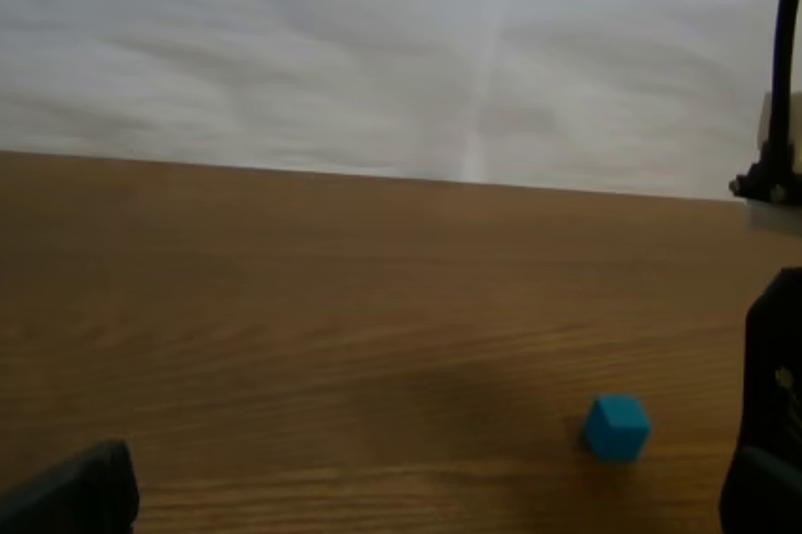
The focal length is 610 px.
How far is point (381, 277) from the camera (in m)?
0.479
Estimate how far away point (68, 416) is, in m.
0.312
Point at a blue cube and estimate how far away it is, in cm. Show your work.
Location: (616, 427)
Edge pixels: (582, 427), (650, 427)
Apparent span = 650 - 582 = 68 px
True span ≈ 3.8 cm
Distance from the camera = focal length * true span / apparent span = 610 * 3.8 / 68 = 34.1 cm
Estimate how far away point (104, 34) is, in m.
0.519
